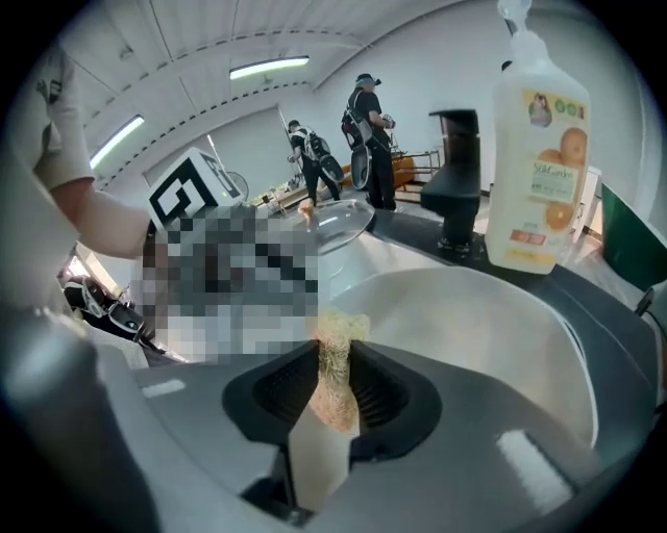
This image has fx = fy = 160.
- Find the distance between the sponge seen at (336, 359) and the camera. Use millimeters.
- Approximately 96 millimeters.
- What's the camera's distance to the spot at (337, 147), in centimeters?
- Maybe 349.2 centimeters.
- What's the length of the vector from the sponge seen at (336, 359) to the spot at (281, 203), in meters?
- That's roughly 3.744 meters.
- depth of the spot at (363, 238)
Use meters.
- The camera is 0.335 meters from the spot at (363, 238).
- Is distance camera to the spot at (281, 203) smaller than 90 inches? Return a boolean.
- False
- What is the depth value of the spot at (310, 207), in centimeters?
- About 34.7 centimeters.
